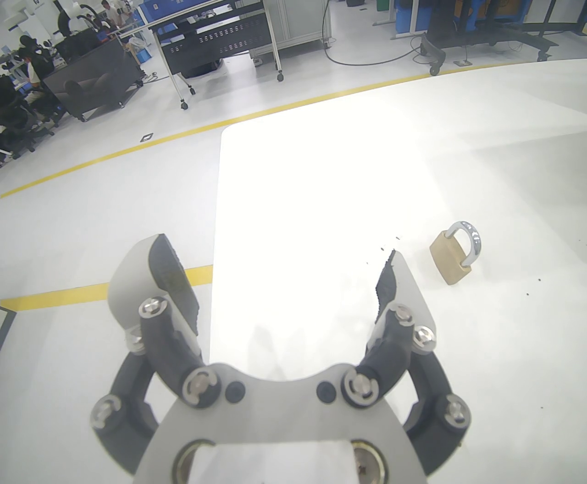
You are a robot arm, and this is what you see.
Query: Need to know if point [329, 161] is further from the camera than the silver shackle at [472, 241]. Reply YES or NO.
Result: YES
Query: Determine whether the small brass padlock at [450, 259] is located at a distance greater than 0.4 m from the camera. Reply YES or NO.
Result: NO
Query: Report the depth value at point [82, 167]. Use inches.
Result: 82.7 in
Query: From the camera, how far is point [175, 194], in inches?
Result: 59.6 in
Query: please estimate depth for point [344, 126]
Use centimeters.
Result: 38.1 cm
